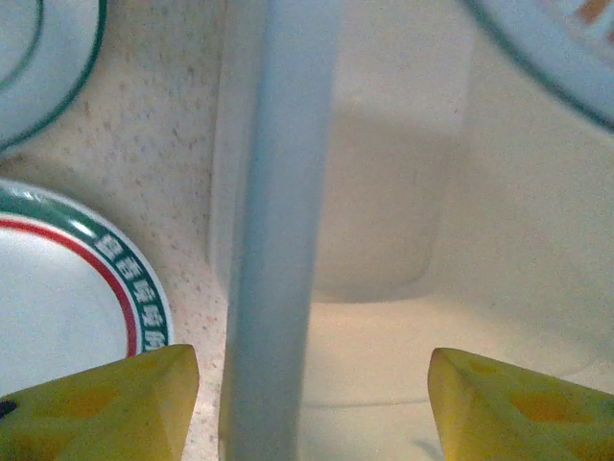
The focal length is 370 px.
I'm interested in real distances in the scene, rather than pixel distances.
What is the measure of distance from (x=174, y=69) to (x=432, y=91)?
18.5 cm

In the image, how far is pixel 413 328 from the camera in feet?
1.022

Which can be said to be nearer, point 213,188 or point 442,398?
point 442,398

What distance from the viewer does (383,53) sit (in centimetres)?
25.5

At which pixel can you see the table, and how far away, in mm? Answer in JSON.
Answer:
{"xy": [173, 125], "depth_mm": 219}

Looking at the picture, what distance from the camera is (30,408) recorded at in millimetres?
62

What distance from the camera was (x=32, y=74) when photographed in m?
0.189

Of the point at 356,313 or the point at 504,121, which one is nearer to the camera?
the point at 356,313

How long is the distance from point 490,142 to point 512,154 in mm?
32

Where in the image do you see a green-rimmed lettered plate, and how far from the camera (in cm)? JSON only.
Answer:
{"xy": [58, 298], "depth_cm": 20.5}

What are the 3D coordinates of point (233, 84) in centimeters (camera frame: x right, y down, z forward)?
(-4.4, -8.8, 22.4)

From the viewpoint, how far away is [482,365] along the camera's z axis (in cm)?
7.8

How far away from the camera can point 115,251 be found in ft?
0.662

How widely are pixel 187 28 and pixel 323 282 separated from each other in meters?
0.183

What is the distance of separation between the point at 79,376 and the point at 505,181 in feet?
1.153

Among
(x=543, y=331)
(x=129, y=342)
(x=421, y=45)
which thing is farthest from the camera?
(x=543, y=331)

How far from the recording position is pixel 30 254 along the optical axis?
0.197m

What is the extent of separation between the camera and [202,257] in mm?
235

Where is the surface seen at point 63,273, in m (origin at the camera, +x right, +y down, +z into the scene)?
(-0.135, 0.024, 0.205)
